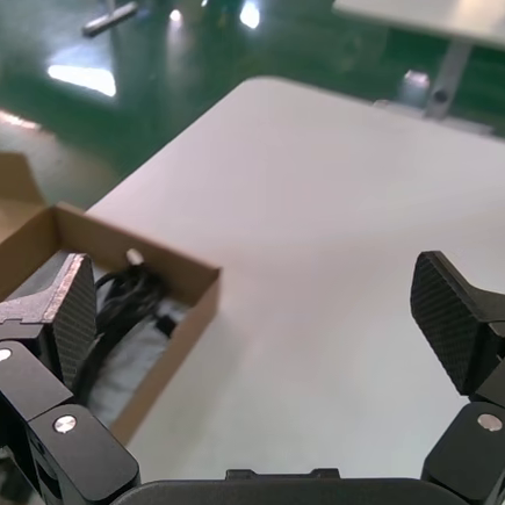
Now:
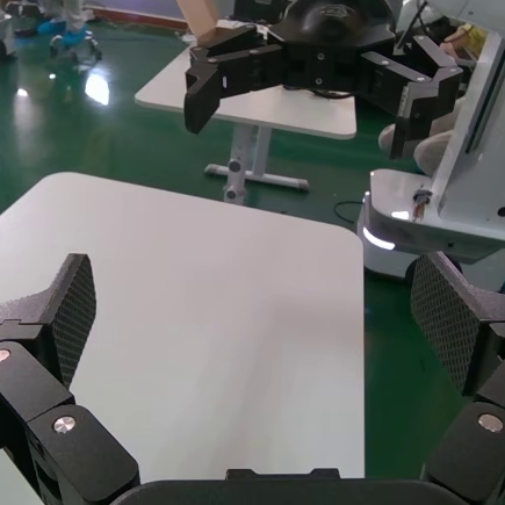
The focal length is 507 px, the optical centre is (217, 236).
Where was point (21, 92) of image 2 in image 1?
[175, 13]
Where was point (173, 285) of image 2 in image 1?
[413, 223]
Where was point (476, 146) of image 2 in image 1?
out of view
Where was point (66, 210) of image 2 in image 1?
[271, 121]
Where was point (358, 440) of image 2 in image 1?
out of view
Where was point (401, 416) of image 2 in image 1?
out of view
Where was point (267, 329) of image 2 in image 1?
out of view
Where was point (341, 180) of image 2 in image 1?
out of view
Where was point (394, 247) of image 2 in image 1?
out of view
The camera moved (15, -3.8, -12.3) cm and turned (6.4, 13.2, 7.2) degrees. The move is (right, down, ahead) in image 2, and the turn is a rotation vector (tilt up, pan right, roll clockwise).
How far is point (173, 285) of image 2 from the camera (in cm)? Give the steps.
Same point in image 1: (413, 223)
Lens distortion: small
Corrected for the turn = (413, 223) rotated by (-6.4, -13.2, -7.2) degrees = (289, 263)
Shift in x = 289 - 173 = 116 px
Pixels from centre = 289 - 217 = 72 px
Depth = (focal length * move right - pixels from centre * move ahead) / shift = (507 * 15 - 72 * (-12.3)) / 116 = (7605 - (-885.6)) / 116 = 8490.6 / 116 = 73.2 cm
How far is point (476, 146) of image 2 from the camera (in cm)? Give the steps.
Same point in image 1: out of view, so can't triangulate
Depth by eye: about 163.8 cm
